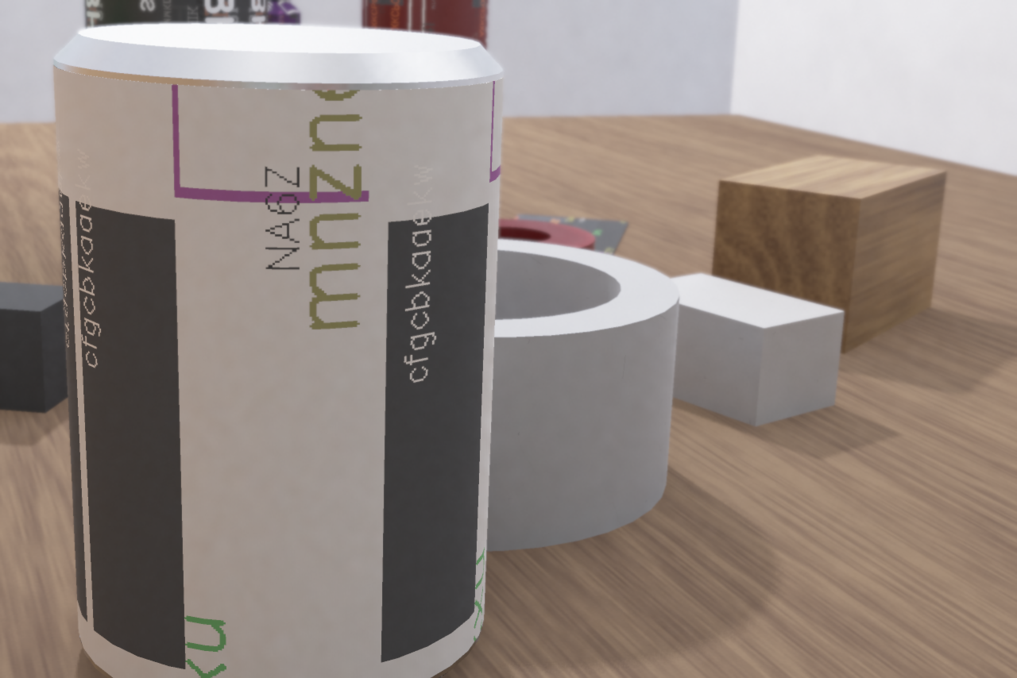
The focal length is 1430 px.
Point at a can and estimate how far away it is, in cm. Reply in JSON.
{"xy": [278, 345], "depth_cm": 21.5}
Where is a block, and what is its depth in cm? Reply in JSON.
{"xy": [754, 351], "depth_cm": 39.3}
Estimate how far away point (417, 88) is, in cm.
21.4
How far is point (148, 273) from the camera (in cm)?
21.5
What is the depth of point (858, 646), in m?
0.27
